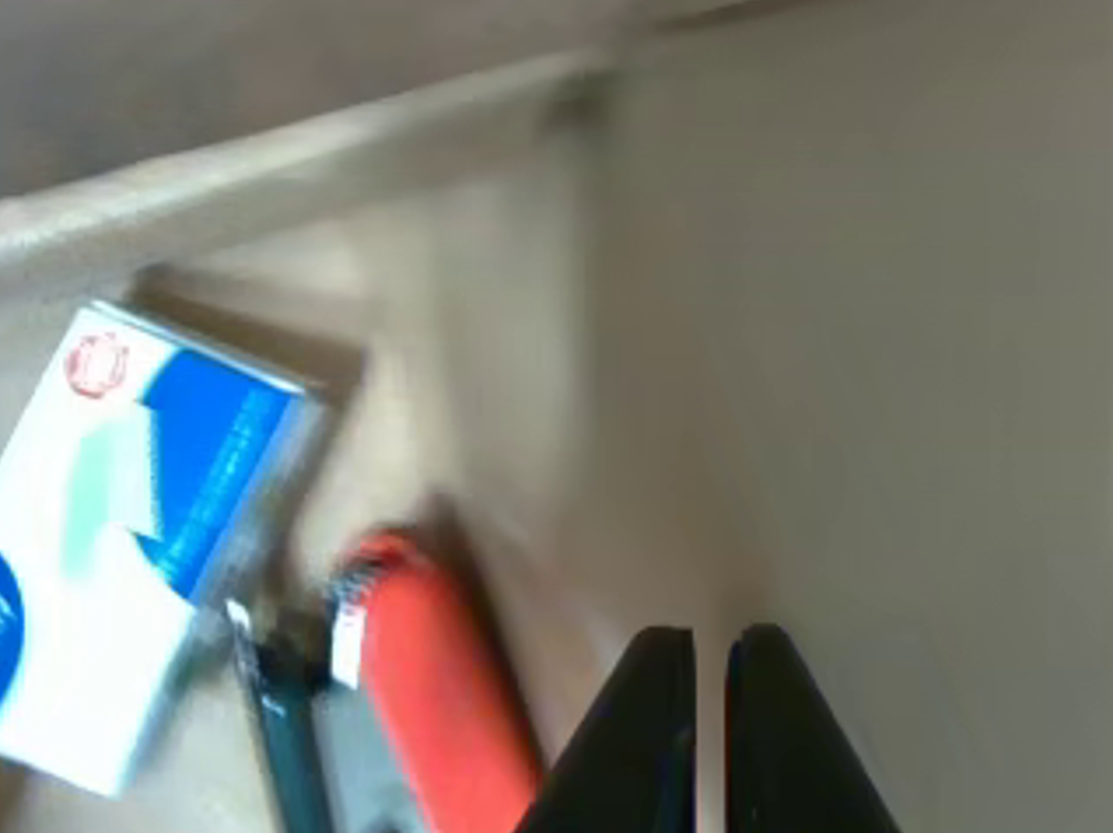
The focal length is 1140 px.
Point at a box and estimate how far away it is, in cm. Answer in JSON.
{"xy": [124, 512], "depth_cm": 15.8}
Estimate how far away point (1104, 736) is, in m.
0.216
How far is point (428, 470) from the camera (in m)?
0.182
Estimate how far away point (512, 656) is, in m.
0.182
